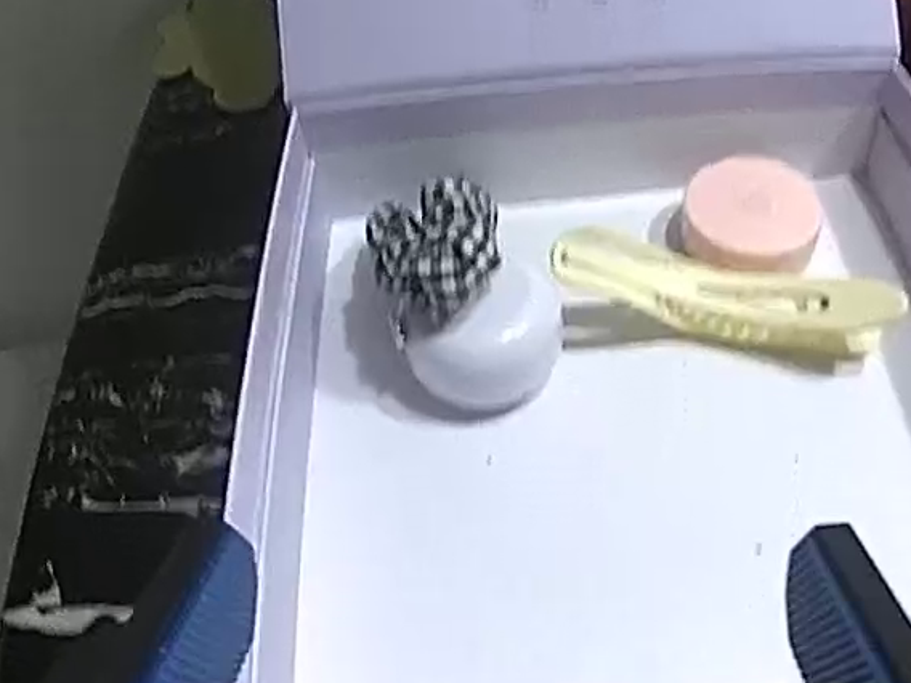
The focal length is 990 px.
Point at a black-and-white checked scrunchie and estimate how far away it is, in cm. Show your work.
Position in the image: (437, 250)
Edges: (377, 278), (496, 225)
Size in the image = √((496 − 377)² + (278 − 225)²) = 130 px
Physical size ≈ 3.7 cm
Distance = focal length × physical size / size in the image = 990 × 3.7 / 130 = 28.2 cm
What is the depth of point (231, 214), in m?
0.390
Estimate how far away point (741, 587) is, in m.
0.263
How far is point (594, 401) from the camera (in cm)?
31.0
